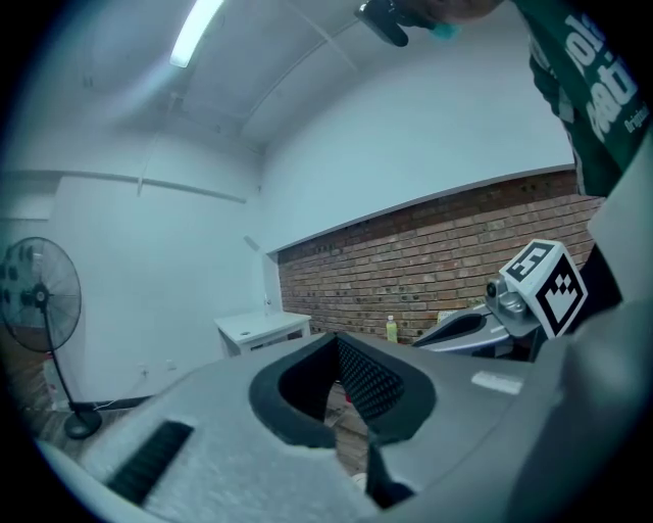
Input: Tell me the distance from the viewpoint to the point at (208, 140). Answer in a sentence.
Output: It's roughly 1.31 metres from the lens.
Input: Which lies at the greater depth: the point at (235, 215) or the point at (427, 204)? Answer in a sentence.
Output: I'd go with the point at (235, 215).
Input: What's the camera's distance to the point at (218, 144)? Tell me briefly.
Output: About 1.42 metres from the camera.
